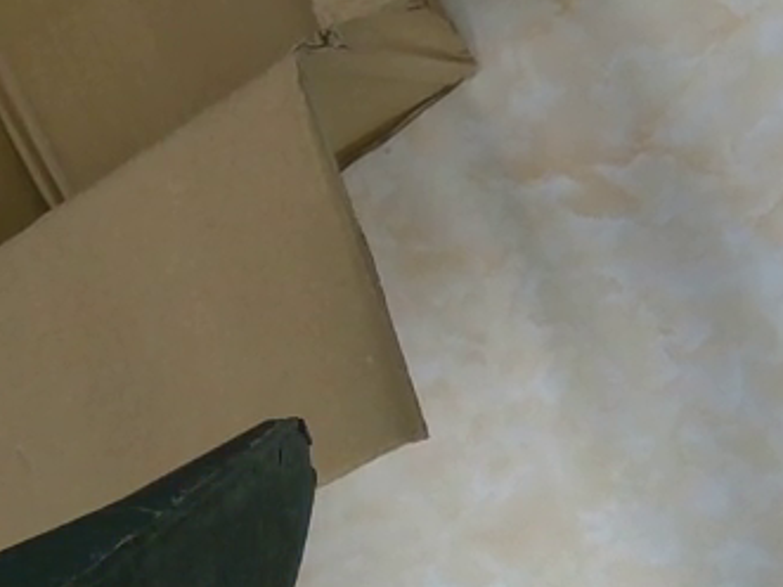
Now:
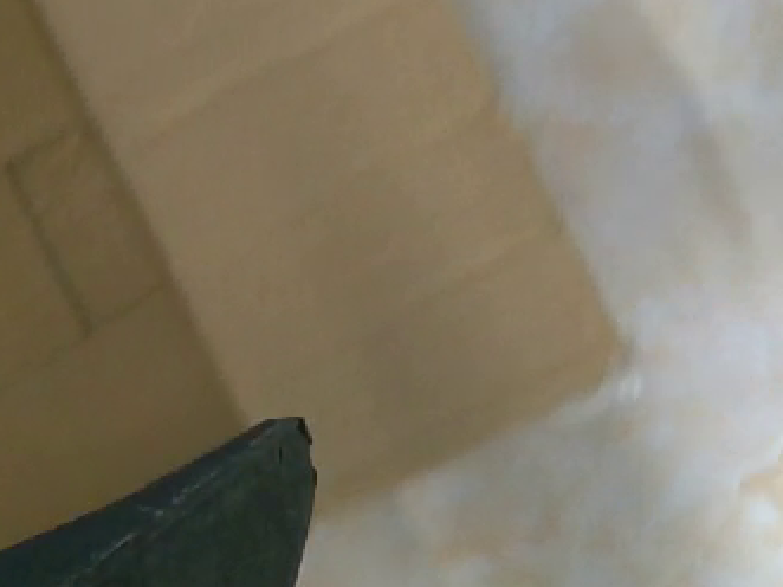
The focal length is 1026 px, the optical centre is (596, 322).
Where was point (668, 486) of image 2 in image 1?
[774, 97]
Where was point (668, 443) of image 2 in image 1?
[777, 47]
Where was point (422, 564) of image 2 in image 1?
[503, 182]
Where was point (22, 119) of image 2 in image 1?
out of view
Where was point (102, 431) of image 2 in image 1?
[183, 33]
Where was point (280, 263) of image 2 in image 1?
out of view
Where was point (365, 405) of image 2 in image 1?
out of view
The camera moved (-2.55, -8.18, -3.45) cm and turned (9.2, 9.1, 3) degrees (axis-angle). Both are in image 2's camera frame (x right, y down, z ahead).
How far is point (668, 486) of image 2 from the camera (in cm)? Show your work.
Same point in image 1: (774, 97)
Lens distortion: small
Without the rotation = (774, 97) rotated by (-9.2, -9.1, -3) degrees = (600, 263)
Shift in y = 263 - 486 = -223 px
Pixels from centre = 263 - 322 = -59 px
Depth = (focal length · move down - pixels from centre · move ahead) / shift = (1026 · (-8.18) - (-59) · (-3.45)) / (-223) = (-8392.68 - 203.55) / (-223) = -8596.23 / (-223) = 38.5 cm
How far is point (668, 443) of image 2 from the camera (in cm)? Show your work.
Same point in image 1: (777, 47)
Lens distortion: small
Without the rotation = (777, 47) rotated by (-9.2, -9.1, -3) degrees = (599, 216)
Shift in y = 216 - 443 = -227 px
Pixels from centre = 216 - 322 = -106 px
Depth = (focal length · move down - pixels from centre · move ahead) / shift = (1026 · (-8.18) - (-106) · (-3.45)) / (-227) = (-8392.68 - 365.7) / (-227) = -8758.38 / (-227) = 38.6 cm
